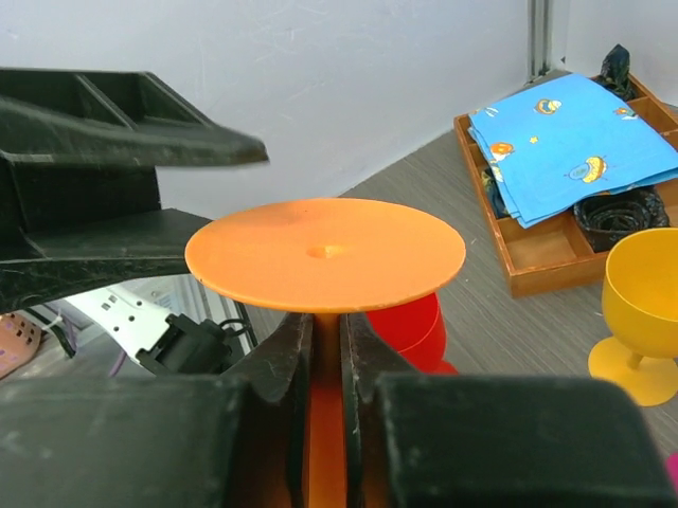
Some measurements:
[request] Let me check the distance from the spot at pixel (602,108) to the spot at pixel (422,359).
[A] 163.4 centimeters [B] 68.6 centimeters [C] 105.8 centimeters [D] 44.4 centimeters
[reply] D
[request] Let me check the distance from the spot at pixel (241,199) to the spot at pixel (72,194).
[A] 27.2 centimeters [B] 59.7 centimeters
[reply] B
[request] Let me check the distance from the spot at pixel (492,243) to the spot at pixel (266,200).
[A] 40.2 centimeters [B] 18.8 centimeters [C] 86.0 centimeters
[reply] A
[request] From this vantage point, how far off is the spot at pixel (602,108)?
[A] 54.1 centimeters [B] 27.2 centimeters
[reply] A
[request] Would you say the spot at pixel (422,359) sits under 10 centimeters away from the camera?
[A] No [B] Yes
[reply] A
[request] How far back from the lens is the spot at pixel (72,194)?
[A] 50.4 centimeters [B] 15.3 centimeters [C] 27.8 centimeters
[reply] B
